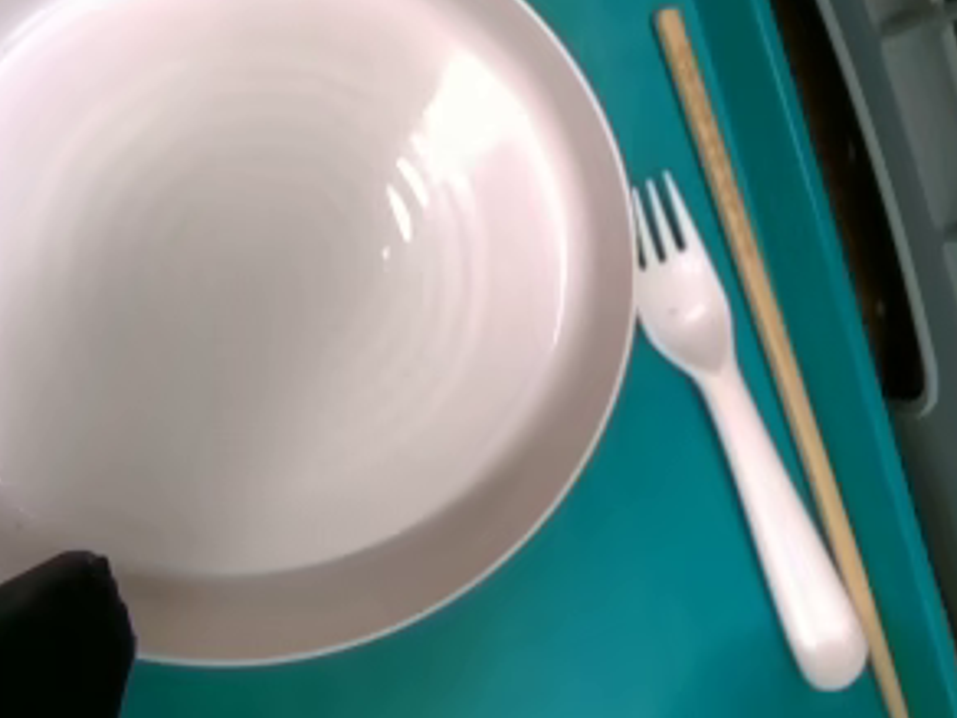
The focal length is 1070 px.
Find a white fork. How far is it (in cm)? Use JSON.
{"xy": [680, 296], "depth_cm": 29.2}
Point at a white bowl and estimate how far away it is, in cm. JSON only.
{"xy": [221, 244], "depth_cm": 26.5}
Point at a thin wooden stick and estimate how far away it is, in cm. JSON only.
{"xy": [680, 54], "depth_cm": 29.2}
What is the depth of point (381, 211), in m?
0.274
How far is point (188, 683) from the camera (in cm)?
26.9
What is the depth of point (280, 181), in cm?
26.8
